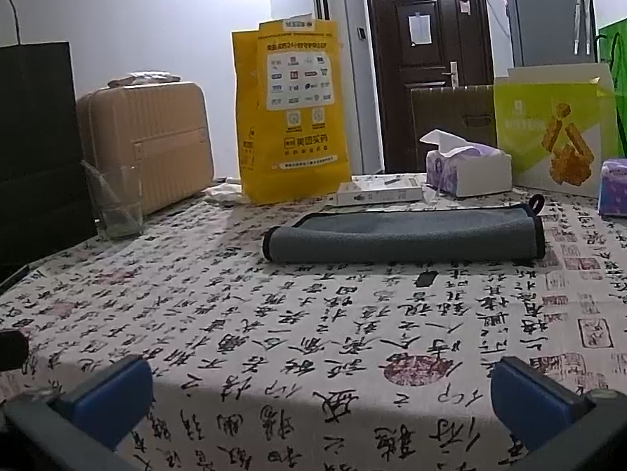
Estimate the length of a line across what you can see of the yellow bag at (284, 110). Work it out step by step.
Actual span ≈ 18.4 cm
Edges: (236, 115), (341, 105)
Apparent span = sqrt((341 - 236)^2 + (115 - 105)^2) = 105 px
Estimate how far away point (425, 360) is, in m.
0.331
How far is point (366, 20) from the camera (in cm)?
497.8
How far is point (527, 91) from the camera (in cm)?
75.5
